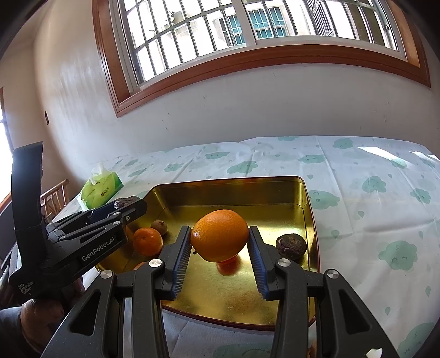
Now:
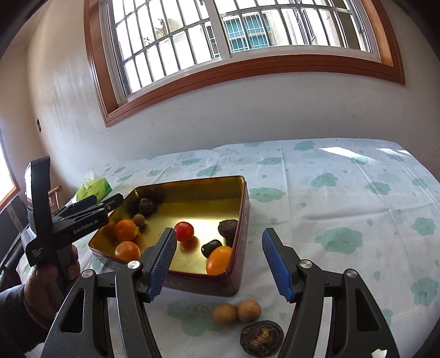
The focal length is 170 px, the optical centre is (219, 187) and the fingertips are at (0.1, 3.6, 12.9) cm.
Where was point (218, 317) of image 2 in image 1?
out of view
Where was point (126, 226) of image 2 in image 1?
[150, 237]
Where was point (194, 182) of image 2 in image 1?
[233, 183]
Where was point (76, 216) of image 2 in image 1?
[82, 232]
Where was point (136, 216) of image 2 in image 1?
[156, 221]
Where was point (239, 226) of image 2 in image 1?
[317, 246]
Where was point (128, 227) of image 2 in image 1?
[153, 239]
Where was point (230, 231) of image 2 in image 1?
[295, 251]
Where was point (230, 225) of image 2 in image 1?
[293, 243]
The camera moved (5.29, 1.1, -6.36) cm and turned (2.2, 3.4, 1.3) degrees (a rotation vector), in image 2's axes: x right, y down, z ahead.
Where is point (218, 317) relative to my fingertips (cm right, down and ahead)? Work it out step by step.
In image 1: out of view, so can't triangulate
Depth ≈ 12.3 cm
Right of the camera ≈ -0.1 cm
Down from the camera ≈ 12.0 cm
Offset = (right, down, depth) - fingertips = (-0.1, 12.0, 12.3) - (0.1, 3.6, 12.9) = (-0.2, 8.4, -0.6) cm
If I closed now, would that point be between the fingertips? no
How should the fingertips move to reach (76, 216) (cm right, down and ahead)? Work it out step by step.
In image 1: (82, 232)
Lens distortion: too large to triangulate
Depth ≈ 15.1 cm
Right of the camera ≈ -17.6 cm
Down from the camera ≈ 3.5 cm
Offset = (right, down, depth) - fingertips = (-17.6, 3.5, 15.1) - (0.1, 3.6, 12.9) = (-17.7, -0.1, 2.2) cm
If I closed now, would that point be between the fingertips? no
